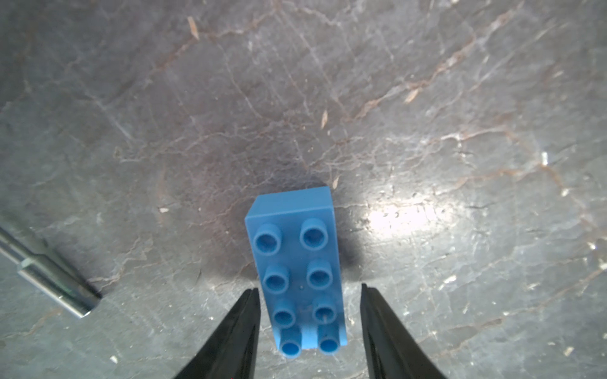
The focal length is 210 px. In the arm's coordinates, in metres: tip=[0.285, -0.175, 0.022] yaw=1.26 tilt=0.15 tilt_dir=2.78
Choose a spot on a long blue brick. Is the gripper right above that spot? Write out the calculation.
Long blue brick: pixel (297, 272)
Going straight down, the gripper lands at: (306, 304)
Offset right in the image ≈ -0.003 m
Offset up in the image ≈ 0.023 m
Image right, in the arm's axes = (cos(yaw), sin(yaw)) = (cos(1.26), sin(1.26)) = (0.306, 0.952)
Image up, in the arm's axes = (-sin(yaw), cos(yaw)) = (-0.952, 0.306)
Move = offset right × image right + offset up × image up = -0.003 × (0.306, 0.952) + 0.023 × (-0.952, 0.306) = (-0.023, 0.004) m
New position = tip + move = (0.285, -0.175) + (-0.023, 0.004) = (0.262, -0.171) m
Length of the move = √((-0.023)² + 0.004²) = 0.023 m
Lined up (within 0.02 m)? 0.023 ≥ 0.02, so no
